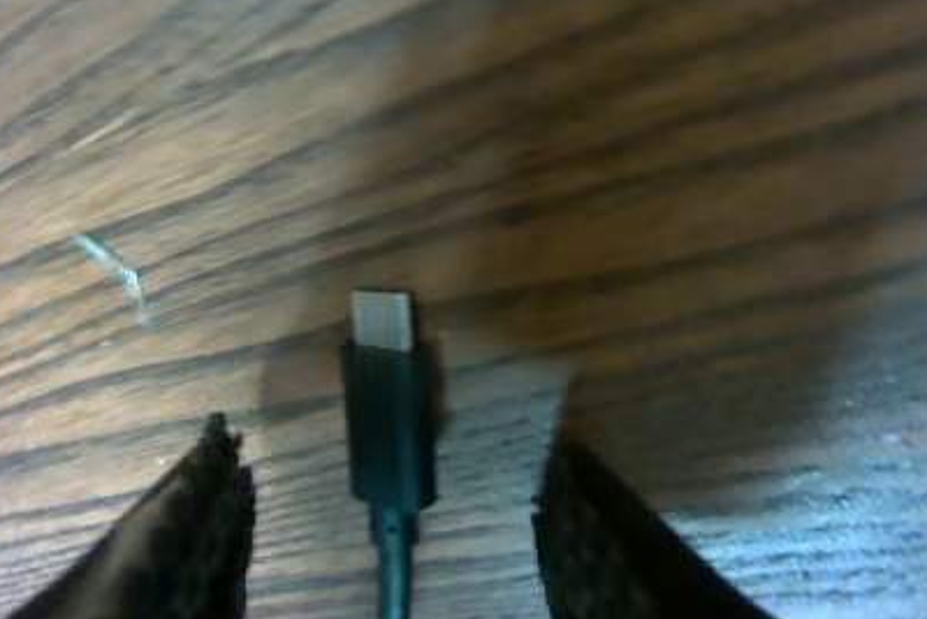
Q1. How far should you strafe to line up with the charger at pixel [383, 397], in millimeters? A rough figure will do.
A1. Left: 3 millimetres

